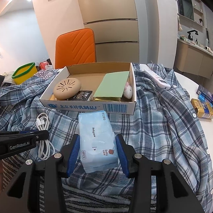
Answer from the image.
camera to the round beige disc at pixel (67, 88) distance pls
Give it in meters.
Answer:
I'd say 0.245 meters.
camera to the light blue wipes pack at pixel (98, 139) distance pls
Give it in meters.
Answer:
I'd say 0.112 meters.
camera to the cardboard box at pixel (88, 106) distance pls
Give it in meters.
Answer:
I'd say 0.215 meters.
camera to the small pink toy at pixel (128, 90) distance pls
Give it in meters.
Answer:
I'd say 0.225 meters.
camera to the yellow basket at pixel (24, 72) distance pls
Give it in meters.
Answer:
I'd say 0.323 meters.
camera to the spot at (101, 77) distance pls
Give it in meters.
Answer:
I'd say 0.325 meters.
